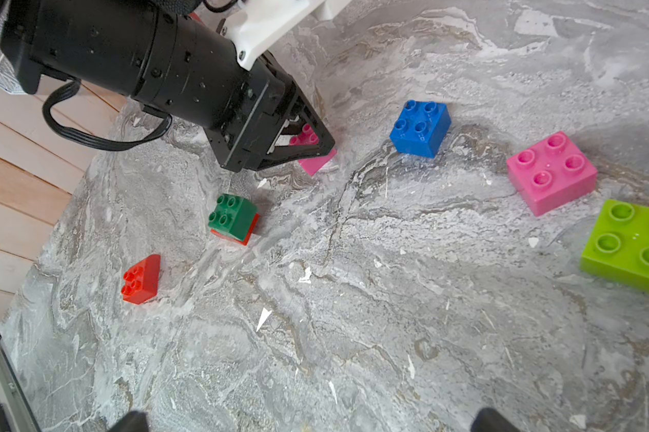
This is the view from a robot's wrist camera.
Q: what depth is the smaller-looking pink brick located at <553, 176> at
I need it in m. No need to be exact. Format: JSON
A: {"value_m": 0.19}
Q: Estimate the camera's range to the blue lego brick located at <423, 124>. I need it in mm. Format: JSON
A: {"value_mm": 250}
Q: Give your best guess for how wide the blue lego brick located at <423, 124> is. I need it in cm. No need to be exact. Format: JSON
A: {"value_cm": 4}
